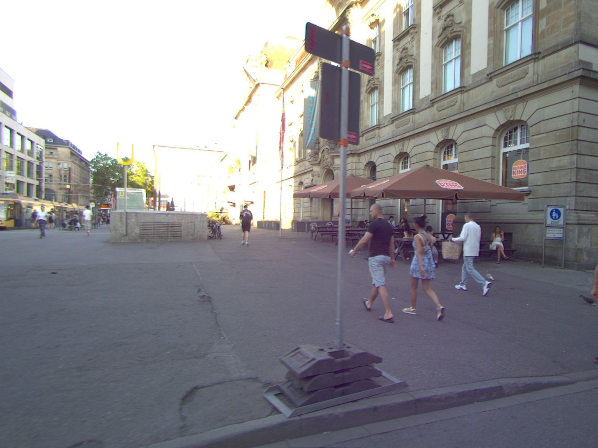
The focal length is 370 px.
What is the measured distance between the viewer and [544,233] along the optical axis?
39.3ft

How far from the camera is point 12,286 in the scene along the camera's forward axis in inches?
270

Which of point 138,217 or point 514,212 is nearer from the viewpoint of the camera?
point 514,212

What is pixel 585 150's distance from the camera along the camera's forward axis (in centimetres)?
1237

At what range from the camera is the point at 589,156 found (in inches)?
486

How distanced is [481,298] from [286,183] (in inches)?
1461

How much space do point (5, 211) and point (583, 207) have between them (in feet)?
134

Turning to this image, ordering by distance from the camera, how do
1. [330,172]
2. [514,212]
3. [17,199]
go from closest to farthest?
[514,212] → [330,172] → [17,199]

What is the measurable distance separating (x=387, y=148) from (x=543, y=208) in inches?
485

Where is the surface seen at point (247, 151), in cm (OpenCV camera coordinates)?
(-643, -886, 4728)

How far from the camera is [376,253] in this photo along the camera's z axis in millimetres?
5513

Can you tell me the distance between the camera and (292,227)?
88.6ft

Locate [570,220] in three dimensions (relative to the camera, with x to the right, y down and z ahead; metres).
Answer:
(9.19, -0.12, 11.88)

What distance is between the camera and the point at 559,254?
469 inches

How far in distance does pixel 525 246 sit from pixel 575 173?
2.97 metres

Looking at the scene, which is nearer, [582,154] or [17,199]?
[582,154]

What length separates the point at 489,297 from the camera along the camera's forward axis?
7.19m

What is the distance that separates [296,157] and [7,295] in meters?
34.8

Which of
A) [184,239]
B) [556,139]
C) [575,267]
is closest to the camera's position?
[575,267]

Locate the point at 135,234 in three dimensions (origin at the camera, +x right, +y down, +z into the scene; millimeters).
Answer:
(-7734, 488, 18034)

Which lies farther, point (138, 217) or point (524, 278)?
point (138, 217)

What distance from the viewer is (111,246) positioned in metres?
14.3

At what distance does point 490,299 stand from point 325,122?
223 inches
